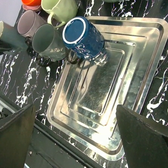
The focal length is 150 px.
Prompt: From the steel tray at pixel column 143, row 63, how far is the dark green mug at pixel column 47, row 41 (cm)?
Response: 29.0 cm.

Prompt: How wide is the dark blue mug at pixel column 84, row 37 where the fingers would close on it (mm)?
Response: 81 mm.

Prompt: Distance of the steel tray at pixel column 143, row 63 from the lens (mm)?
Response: 346 mm.

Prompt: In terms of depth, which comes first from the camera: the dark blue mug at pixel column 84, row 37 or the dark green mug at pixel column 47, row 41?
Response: The dark blue mug.

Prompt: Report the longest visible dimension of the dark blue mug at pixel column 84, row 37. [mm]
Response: 116 mm.

